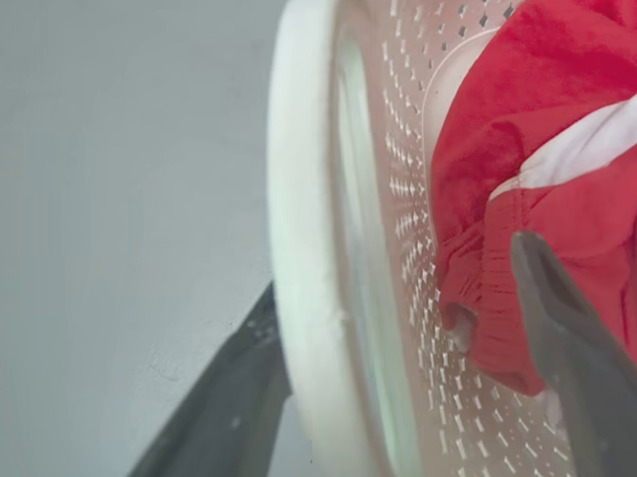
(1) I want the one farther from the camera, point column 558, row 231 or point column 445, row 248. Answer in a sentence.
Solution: Point column 445, row 248 is further away.
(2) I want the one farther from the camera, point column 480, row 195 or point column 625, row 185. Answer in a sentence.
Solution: Point column 480, row 195 is further away.
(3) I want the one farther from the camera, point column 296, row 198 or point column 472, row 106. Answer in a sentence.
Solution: Point column 472, row 106 is further away.
